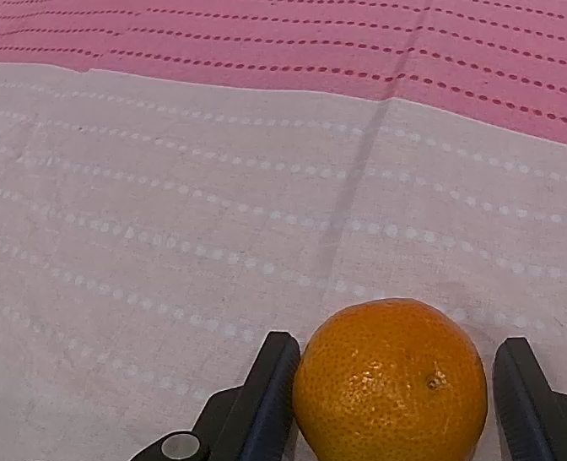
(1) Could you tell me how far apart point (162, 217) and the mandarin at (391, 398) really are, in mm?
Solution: about 100 millimeters
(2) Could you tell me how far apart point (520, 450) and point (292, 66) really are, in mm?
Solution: about 167 millimeters
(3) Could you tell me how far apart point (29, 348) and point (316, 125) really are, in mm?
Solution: about 121 millimeters
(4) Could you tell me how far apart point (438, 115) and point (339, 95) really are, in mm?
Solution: about 38 millimeters
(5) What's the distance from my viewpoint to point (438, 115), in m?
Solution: about 0.174 meters
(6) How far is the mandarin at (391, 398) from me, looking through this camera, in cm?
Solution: about 9.2 centimeters
